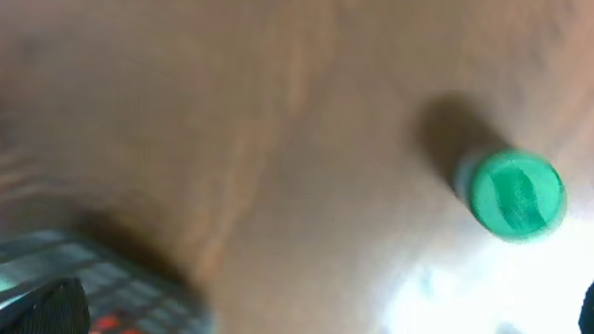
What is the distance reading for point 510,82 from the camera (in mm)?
369

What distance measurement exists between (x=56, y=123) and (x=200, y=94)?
15.8cm

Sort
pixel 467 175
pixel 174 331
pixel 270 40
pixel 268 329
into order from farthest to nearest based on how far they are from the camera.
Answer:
pixel 268 329, pixel 270 40, pixel 174 331, pixel 467 175

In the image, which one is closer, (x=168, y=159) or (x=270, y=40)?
(x=270, y=40)

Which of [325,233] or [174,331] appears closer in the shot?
[174,331]

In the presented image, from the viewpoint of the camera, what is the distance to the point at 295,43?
1.334 ft

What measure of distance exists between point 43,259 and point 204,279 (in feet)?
0.462

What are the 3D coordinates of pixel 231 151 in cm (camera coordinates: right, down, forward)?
(-6.2, -1.5, 43.2)

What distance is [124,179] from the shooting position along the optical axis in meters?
0.460

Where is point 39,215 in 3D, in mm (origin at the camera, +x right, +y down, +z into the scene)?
(-268, 51, 485)

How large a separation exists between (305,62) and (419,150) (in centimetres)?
13.5

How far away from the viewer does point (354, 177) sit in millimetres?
408

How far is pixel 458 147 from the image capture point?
385mm

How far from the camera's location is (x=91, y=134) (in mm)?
462

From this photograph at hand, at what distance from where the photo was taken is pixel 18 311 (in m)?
0.082

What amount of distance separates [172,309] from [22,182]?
222 mm

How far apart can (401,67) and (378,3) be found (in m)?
0.062

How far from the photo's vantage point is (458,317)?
401mm

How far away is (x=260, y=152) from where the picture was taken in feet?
1.396

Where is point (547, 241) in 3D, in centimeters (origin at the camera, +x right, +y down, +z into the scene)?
(23.1, 6.9, 37.6)

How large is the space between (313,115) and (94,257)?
0.244 meters

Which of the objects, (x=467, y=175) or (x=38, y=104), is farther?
(x=38, y=104)

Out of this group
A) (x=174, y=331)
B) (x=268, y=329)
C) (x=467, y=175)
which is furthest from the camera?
(x=268, y=329)
